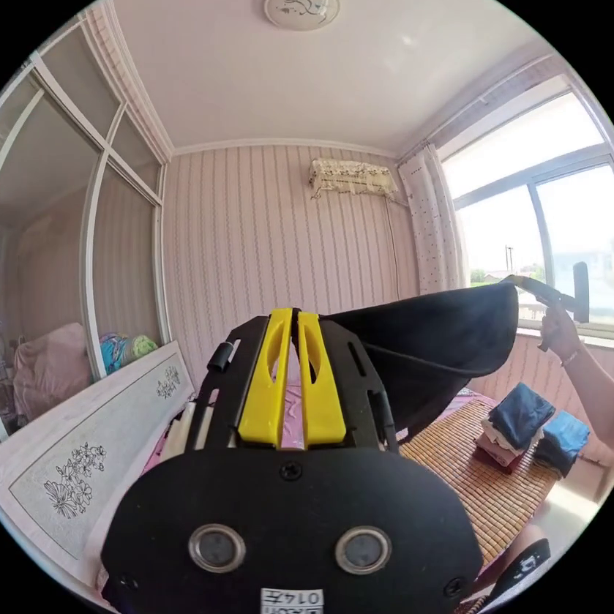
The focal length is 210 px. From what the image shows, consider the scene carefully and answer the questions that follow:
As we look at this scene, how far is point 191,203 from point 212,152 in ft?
2.10

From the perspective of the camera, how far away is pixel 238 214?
1754 mm

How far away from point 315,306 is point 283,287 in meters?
0.34

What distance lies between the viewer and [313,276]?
1.91 metres

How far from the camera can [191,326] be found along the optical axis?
1.71 m

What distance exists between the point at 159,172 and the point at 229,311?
5.714ft

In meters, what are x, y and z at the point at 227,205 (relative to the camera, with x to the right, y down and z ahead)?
(-0.749, -0.969, 1.730)

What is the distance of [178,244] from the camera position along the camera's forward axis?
1.66m

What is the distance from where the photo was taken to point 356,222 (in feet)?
6.50

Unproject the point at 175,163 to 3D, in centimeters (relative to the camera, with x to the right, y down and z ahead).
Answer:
(-139.0, -154.6, 160.4)

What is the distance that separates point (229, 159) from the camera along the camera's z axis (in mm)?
1716

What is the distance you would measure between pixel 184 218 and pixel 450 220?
2.60 meters

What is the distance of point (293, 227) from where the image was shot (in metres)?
1.85

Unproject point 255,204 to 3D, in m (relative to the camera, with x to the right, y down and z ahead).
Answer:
(-0.485, -0.974, 1.779)

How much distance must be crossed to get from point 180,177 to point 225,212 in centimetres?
70.4

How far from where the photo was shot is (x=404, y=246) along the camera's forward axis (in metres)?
2.12

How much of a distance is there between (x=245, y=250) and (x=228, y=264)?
0.20 meters

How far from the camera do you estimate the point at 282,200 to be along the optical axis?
182.8 centimetres
